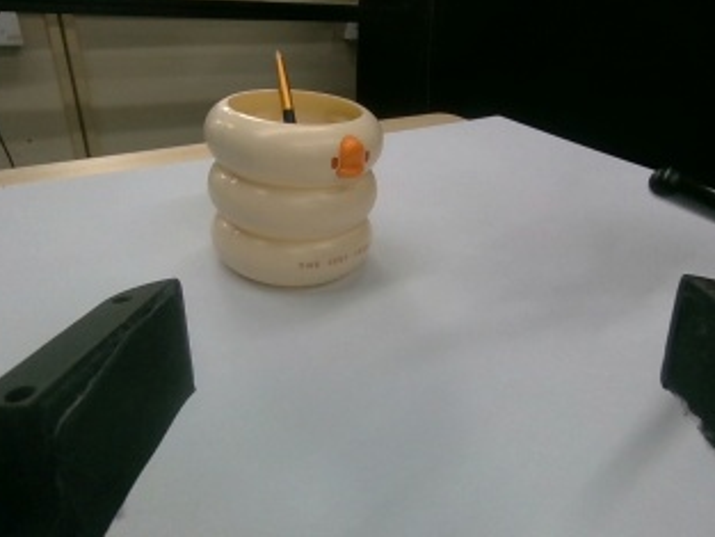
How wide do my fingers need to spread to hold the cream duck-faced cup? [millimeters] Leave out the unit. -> 96
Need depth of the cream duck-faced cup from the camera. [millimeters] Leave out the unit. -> 258
